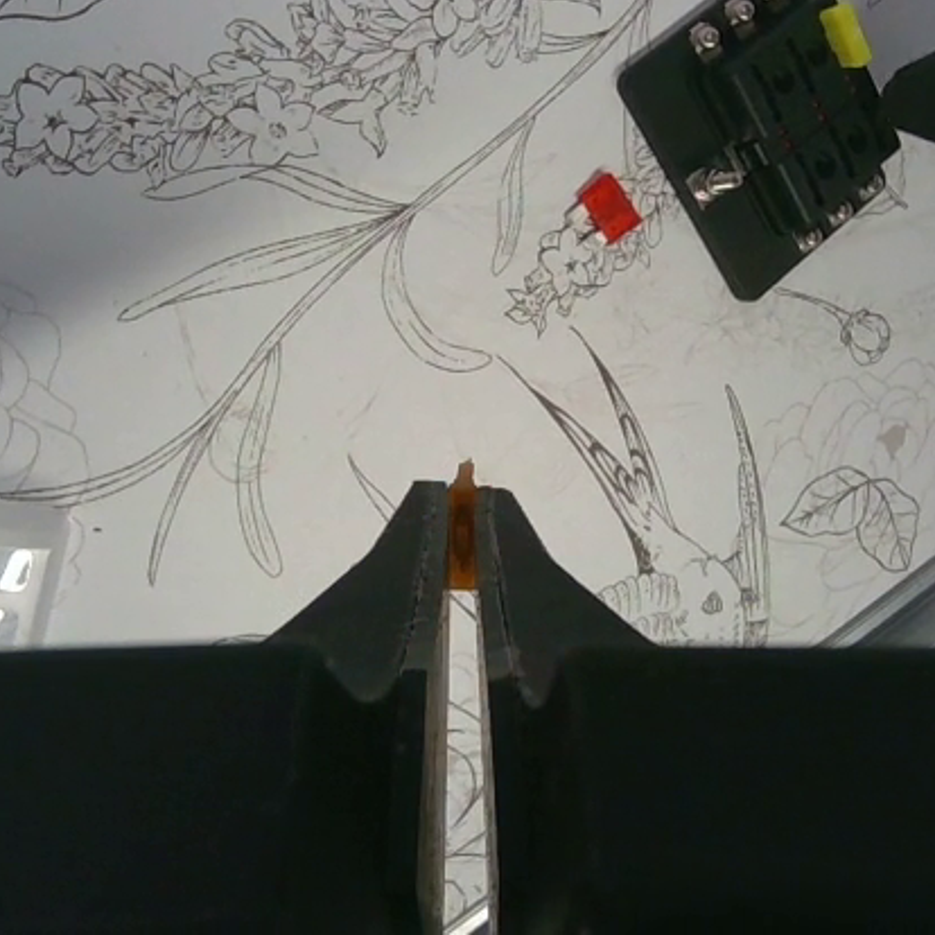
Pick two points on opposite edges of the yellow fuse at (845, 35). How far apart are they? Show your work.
Actual size ≈ 1.9 cm
Endpoints: (833, 5), (857, 66)
Size in the image = √((857 − 833)² + (66 − 5)²) = 66 px
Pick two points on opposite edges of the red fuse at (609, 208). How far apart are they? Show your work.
Actual size ≈ 2.0 cm
Endpoints: (591, 181), (626, 234)
Size in the image = √((626 − 591)² + (234 − 181)²) = 64 px
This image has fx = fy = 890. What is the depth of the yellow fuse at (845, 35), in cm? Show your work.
Depth = focal length × actual size / size in the image = 890 × 1.9 / 66 = 25.6 cm
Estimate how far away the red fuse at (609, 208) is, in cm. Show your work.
Depth = focal length × actual size / size in the image = 890 × 2.0 / 64 = 27.8 cm
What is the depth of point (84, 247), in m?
0.22
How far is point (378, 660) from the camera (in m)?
0.08
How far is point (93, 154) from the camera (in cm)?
22.1
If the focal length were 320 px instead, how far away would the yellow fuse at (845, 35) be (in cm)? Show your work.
Depth = focal length × actual size / size in the image = 320 × 1.9 / 66 = 9.2 cm
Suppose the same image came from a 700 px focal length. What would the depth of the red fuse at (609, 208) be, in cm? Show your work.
Depth = focal length × actual size / size in the image = 700 × 2.0 / 64 = 21.9 cm
